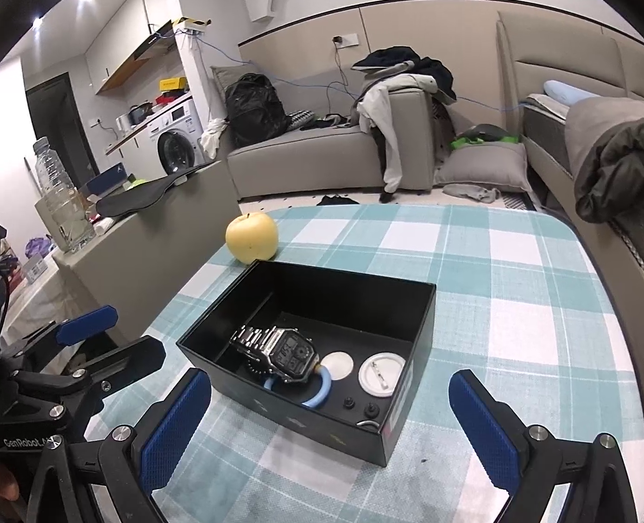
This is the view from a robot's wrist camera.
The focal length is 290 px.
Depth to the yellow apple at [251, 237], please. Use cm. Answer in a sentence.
The camera sees the yellow apple at [251, 237] at a depth of 37.2 cm.
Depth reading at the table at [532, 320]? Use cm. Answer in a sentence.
The depth of the table at [532, 320] is 22.1 cm.
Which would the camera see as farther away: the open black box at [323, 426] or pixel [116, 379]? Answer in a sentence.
Between pixel [116, 379] and the open black box at [323, 426], the one that lies farther from the camera is the open black box at [323, 426].
